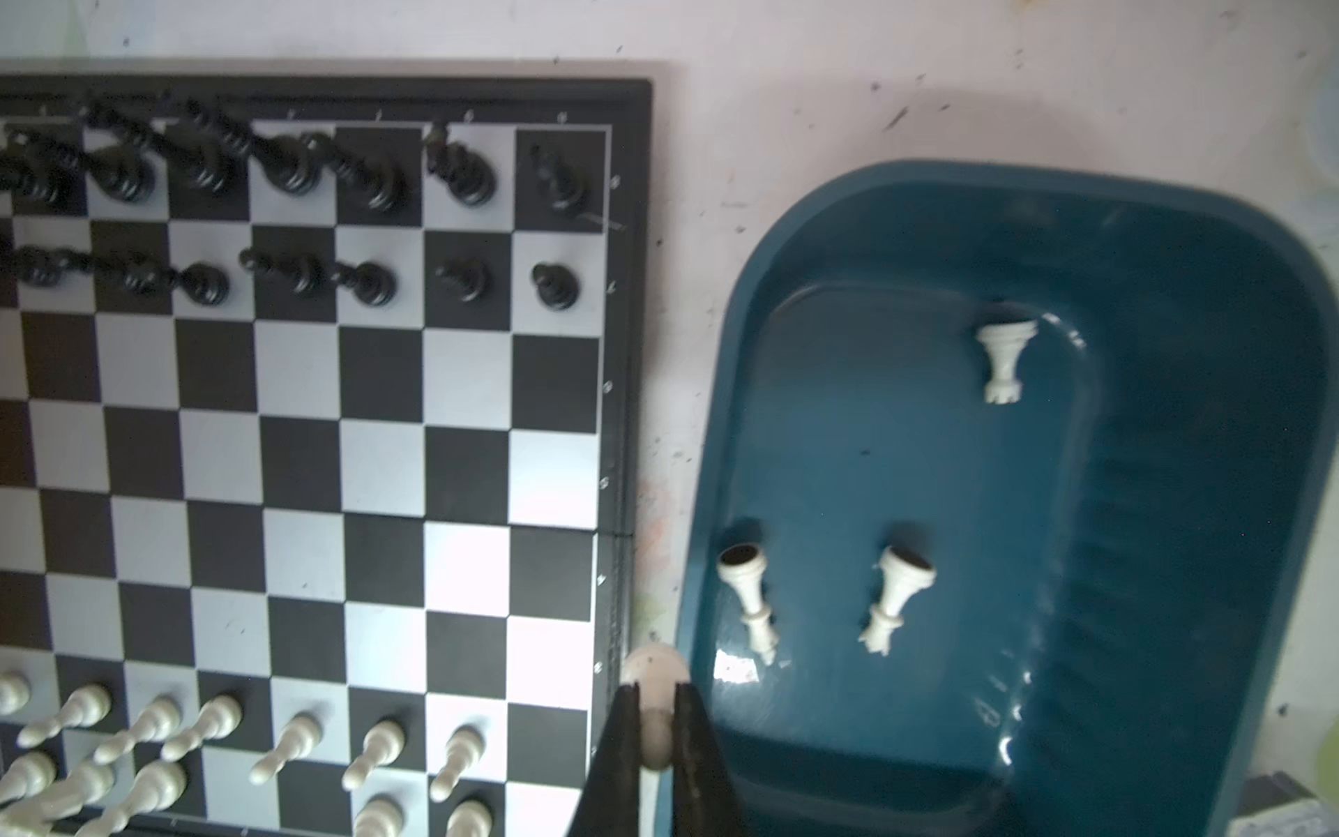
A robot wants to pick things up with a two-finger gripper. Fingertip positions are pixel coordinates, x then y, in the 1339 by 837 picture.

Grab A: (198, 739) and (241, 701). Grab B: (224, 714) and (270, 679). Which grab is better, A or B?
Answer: A

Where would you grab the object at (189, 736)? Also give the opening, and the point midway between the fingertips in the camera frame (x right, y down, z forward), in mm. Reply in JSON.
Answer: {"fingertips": [[182, 680], [253, 760]], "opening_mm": 46, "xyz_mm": [-193, 114, 205]}

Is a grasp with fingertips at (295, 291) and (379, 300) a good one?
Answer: No

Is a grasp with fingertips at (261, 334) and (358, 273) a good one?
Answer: No

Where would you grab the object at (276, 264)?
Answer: [[256, 278], [326, 264]]

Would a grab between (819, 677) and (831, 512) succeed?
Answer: No

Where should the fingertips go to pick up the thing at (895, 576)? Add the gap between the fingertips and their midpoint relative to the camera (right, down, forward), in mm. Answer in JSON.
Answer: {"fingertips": [[883, 679], [890, 513]], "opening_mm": 67, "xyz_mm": [97, 60, 195]}

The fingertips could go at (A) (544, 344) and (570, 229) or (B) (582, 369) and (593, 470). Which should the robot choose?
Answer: A

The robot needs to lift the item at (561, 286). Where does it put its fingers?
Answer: [[517, 278], [598, 292]]

